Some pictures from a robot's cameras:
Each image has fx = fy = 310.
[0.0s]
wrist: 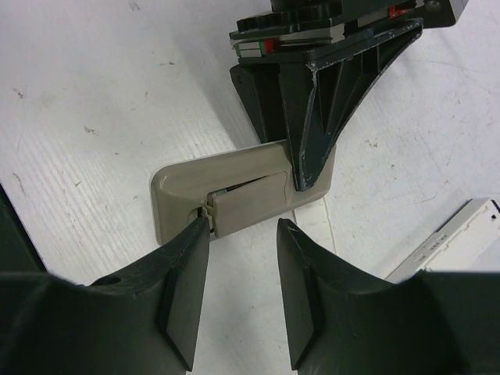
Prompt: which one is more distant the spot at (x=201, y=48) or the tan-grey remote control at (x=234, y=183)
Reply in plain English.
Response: The spot at (x=201, y=48) is more distant.

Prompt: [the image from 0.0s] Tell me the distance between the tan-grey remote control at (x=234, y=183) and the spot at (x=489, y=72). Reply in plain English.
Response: The distance is about 306 mm.

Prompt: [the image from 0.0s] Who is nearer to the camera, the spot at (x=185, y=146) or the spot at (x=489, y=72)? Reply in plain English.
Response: The spot at (x=185, y=146) sits closer.

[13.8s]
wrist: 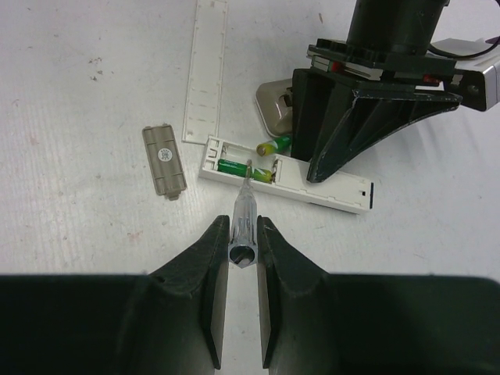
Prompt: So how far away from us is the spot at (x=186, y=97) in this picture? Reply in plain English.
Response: 263 mm, roughly.

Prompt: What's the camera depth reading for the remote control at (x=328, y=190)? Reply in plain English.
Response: That's 256 mm.

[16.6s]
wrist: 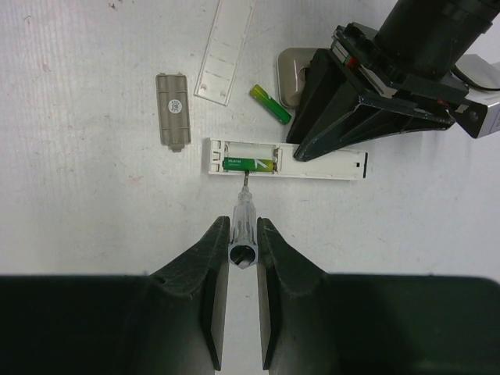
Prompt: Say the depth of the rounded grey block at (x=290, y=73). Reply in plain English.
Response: Its depth is about 258 mm.

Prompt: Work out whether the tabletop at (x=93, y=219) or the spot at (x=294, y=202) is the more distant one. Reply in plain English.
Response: The more distant is the spot at (x=294, y=202).

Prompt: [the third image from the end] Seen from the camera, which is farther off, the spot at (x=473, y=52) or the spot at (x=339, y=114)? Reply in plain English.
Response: The spot at (x=473, y=52) lies farther out.

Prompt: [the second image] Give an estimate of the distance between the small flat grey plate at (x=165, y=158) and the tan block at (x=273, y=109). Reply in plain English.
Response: They're about 100 mm apart.

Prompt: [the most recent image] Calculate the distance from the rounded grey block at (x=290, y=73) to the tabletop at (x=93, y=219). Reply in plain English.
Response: About 199 mm.

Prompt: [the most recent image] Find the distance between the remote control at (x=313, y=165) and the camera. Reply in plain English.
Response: Its depth is about 270 mm.

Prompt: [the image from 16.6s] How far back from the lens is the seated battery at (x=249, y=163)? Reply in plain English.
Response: It's 247 mm away.

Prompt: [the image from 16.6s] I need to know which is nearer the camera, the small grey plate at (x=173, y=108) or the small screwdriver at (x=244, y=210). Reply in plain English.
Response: Going with the small screwdriver.

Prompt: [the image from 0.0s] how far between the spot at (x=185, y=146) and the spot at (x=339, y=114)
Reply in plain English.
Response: It's about 113 mm.

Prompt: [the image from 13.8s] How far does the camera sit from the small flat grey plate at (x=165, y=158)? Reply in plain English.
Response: The small flat grey plate at (x=165, y=158) sits about 244 mm away.

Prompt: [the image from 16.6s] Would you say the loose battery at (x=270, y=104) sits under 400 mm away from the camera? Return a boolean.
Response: true

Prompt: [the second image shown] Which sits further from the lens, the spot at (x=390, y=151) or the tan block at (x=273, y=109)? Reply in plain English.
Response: Looks like the spot at (x=390, y=151).

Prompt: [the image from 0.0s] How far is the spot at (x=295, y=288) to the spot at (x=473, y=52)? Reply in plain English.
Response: Just about 339 mm.

